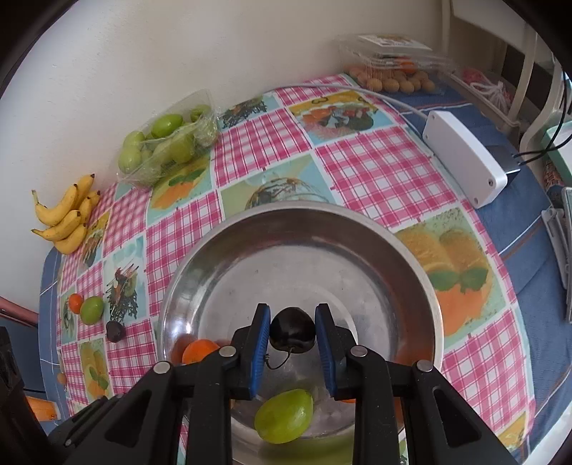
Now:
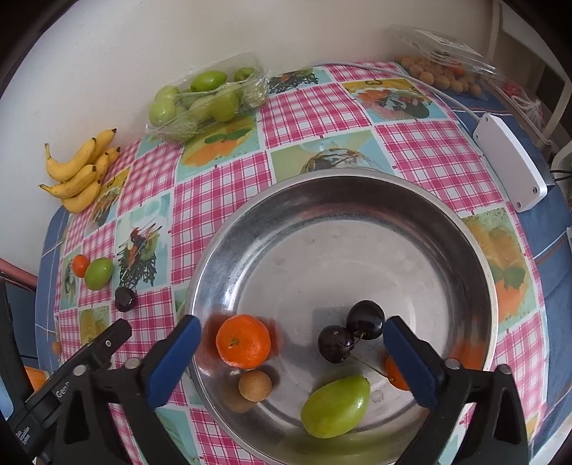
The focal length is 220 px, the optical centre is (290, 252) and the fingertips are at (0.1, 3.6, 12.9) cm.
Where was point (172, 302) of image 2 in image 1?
[152, 331]
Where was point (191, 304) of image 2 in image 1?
[161, 333]
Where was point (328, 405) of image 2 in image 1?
[275, 413]
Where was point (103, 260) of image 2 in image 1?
[94, 298]
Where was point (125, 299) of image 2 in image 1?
[114, 331]
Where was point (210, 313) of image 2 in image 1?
[177, 340]
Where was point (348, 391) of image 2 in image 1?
[290, 401]
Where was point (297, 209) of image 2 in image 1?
[239, 245]
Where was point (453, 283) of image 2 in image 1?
[392, 296]
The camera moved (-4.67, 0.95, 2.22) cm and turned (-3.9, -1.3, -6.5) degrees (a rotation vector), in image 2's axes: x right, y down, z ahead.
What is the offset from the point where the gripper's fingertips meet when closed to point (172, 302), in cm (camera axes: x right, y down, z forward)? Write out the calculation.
In image 1: (152, 331)
Lens distortion: too large to triangulate
Estimated depth ≈ 19.5 cm
Right of the camera ≈ -11.8 cm
Down from the camera ≈ 5.1 cm
From the fingertips = (right, down, depth) − fingertips = (-11.8, 5.1, 19.5) − (0.1, 3.6, 12.9) = (-11.9, 1.5, 6.6) cm
Between the fingers? no
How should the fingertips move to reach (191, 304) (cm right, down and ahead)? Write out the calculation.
In image 1: (161, 333)
Lens distortion: too large to triangulate
Estimated depth ≈ 15.3 cm
Right of the camera ≈ -7.5 cm
Down from the camera ≈ 4.0 cm
From the fingertips = (right, down, depth) − fingertips = (-7.5, 4.0, 15.3) − (0.1, 3.6, 12.9) = (-7.6, 0.4, 2.4) cm
Between the fingers? no
